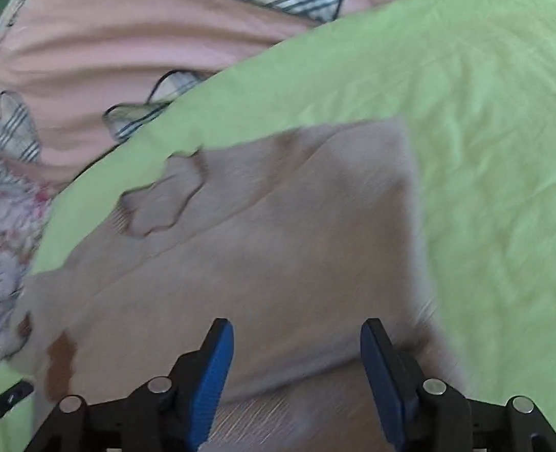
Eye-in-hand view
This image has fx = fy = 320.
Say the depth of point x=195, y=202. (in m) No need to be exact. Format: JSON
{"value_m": 0.30}
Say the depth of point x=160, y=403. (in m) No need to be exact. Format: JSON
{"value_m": 0.07}
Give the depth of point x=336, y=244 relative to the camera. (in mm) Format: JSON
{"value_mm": 193}
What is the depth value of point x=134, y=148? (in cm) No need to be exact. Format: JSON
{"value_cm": 44}
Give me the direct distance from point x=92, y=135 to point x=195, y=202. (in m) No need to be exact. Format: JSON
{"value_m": 0.35}
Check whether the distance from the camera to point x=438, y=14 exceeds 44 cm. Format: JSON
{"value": false}
